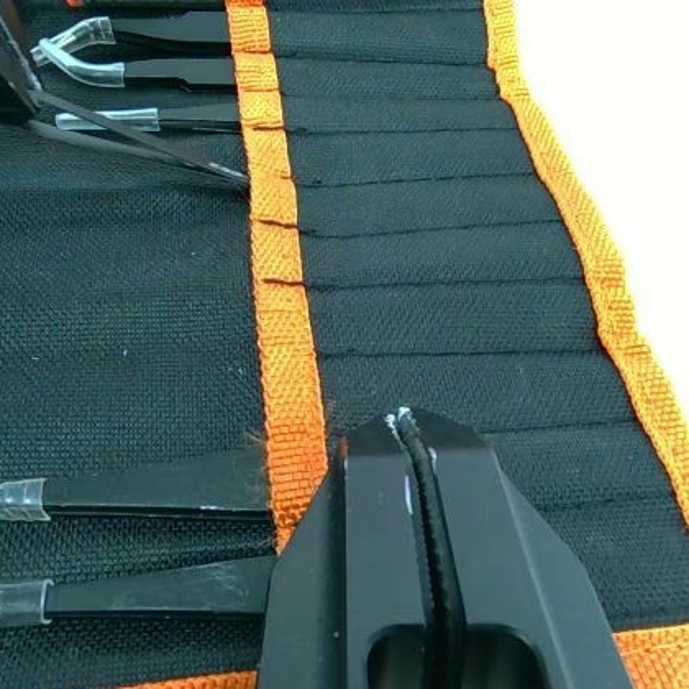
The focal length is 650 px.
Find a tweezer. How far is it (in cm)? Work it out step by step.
Pixel: (192, 73)
Opposite edges: (51, 61), (232, 79)
Apparent size = √((232 - 51)² + (79 - 61)²) = 182 px
Physical size ≈ 4.6 cm
Depth = focal length × physical size / apparent size = 650 × 4.6 / 182 = 16.4 cm
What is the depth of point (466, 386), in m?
0.120
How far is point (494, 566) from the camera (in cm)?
6.2
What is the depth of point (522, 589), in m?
0.060
